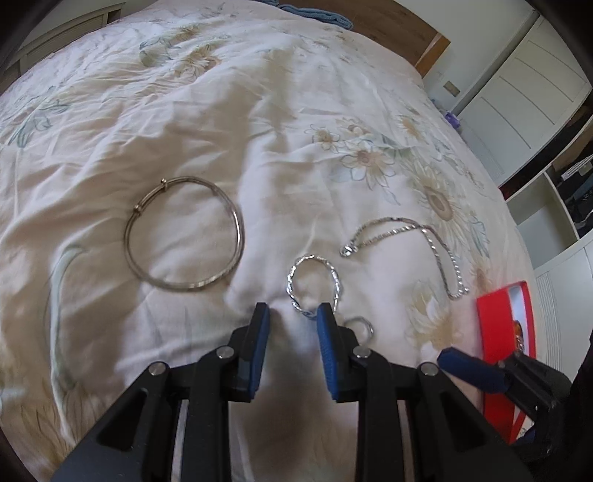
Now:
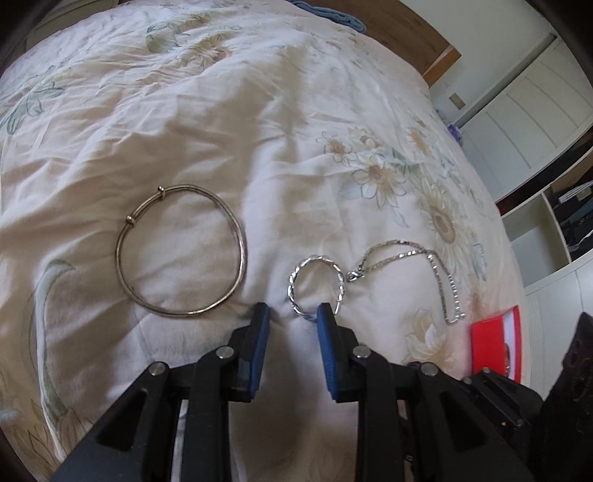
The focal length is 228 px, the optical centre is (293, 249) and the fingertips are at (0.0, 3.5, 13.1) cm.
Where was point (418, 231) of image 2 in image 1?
[411, 208]
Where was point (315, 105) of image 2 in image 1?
[302, 101]
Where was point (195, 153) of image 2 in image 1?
[192, 150]
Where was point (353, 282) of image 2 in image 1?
[347, 257]
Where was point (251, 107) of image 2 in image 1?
[242, 107]
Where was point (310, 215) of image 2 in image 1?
[300, 196]
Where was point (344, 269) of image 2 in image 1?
[337, 245]
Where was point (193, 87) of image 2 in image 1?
[187, 94]
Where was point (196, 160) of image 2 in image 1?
[194, 155]
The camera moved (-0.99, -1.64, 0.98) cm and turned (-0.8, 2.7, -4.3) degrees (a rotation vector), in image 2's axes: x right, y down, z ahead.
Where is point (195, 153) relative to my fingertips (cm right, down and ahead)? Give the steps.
In image 1: (192, 150)
Lens distortion: too large to triangulate
Depth by eye ≈ 11.4 cm
Right of the camera ≈ -5.6 cm
Down from the camera ≈ -5.5 cm
From the fingertips = (right, down, depth) − fingertips = (-5.6, -5.5, 11.4) − (0.0, 3.5, 13.1) = (-5.6, -9.0, -1.7) cm
Would closing now pinch that exact spot? no
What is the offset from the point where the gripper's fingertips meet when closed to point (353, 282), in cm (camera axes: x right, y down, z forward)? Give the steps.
In image 1: (347, 257)
Lens distortion: small
Corrected for the turn = (347, 257) rotated by (0.8, -2.7, 4.3) degrees = (335, 257)
Parallax in y = 257 − 282 = -25 px
Pixels from centre = 257 − 249 = 8 px
Depth = (focal length × move down − pixels from centre × move ahead) / parallax = (228 × (-1.64) − 8 × 0.98) / (-25) = (-373.92 − 7.84) / (-25) = -381.76 / (-25) = 15.3 cm
Right of the camera = (x − centre x) × depth / focal length = (353 − 293) × 15.3 / 228 = 4.0 cm
Down from the camera = (y − centre y) × depth / focal length = (282 − 249) × 15.3 / 228 = 2.2 cm
From the fingertips = (right, down, depth) − fingertips = (4.0, 2.2, 15.3) − (0.0, 3.5, 13.1) = (4.0, -1.3, 2.2) cm
Would closing now pinch that exact spot? no
